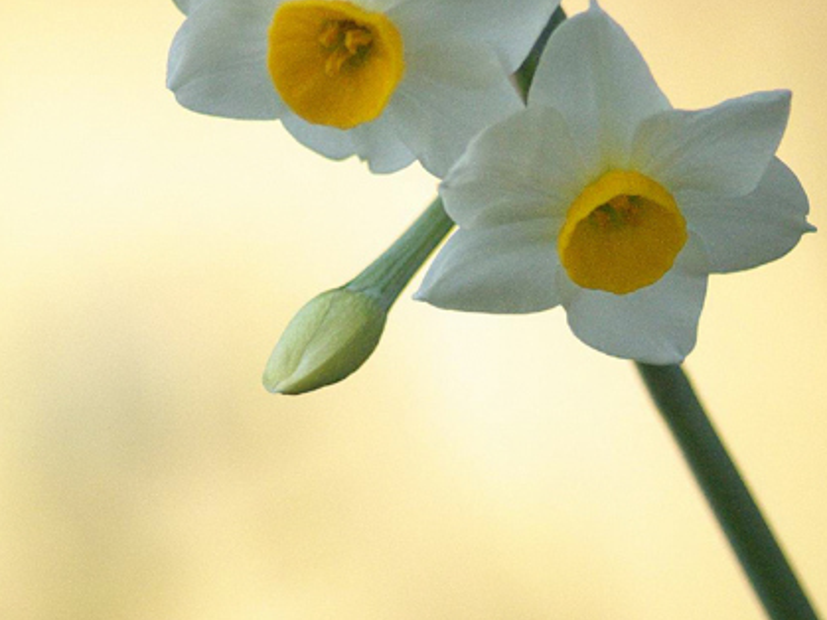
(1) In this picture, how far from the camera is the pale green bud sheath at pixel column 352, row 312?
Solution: ~0.183 m
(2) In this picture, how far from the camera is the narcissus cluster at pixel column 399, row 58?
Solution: ~0.172 m
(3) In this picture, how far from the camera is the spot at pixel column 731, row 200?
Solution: ~0.179 m
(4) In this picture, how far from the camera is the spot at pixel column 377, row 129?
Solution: ~0.177 m
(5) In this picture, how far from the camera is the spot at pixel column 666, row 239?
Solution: ~0.177 m
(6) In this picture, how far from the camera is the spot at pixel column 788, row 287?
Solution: ~0.298 m
